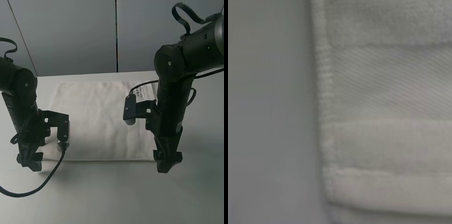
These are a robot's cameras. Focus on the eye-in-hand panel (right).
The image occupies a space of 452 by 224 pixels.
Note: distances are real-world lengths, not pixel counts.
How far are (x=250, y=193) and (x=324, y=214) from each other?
3.4cm

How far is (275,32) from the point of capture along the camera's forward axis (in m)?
0.148

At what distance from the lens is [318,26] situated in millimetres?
145

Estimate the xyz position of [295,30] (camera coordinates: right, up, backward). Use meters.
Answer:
(-0.017, 0.030, -0.147)

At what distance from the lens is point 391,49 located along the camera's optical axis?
0.474ft

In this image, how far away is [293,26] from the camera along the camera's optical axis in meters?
0.146

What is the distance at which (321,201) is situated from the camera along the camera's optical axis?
17.2 cm

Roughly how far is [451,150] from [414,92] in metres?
0.026

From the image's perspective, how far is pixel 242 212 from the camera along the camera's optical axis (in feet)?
0.586

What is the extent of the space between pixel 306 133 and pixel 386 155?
33mm

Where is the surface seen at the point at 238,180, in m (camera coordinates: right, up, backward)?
(-0.045, -0.030, -0.173)

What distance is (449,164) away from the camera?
0.506 ft

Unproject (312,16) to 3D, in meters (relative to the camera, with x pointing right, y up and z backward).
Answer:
(-0.010, 0.035, -0.144)

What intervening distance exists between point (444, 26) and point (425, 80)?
20 mm

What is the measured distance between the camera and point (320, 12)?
14.3cm

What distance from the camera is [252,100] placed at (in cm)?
15.9

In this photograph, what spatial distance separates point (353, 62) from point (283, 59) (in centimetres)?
2.7
